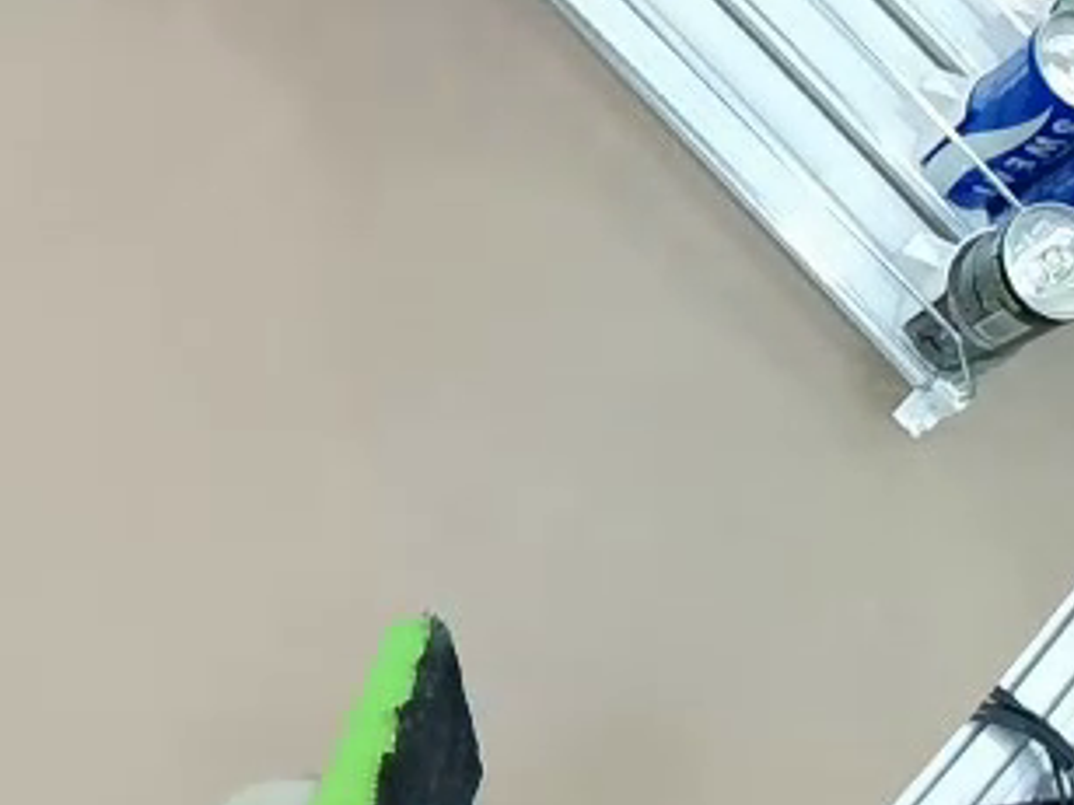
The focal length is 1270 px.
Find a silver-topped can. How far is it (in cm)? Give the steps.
Location: (1030, 278)
Edges: (983, 231), (1028, 337)
Span in the image = sqrt((1028 - 983)^2 + (337 - 231)^2) = 115 px
Physical span ≈ 5.0 cm
Depth = focal length * physical span / span in the image = 1270 * 5.0 / 115 = 55.2 cm
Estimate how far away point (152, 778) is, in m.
0.492
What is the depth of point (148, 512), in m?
0.523
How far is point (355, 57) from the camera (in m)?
0.603
